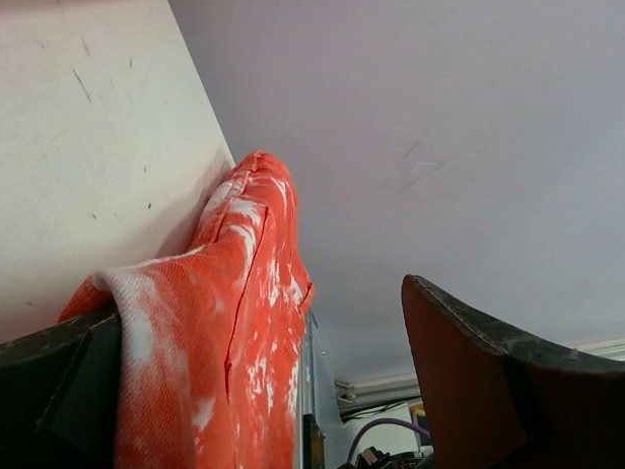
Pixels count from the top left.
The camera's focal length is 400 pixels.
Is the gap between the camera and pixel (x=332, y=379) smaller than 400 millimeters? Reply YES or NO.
NO
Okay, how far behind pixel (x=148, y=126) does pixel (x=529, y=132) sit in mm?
227 millimeters
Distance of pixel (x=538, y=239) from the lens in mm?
583 millimeters
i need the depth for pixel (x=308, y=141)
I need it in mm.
461 millimeters
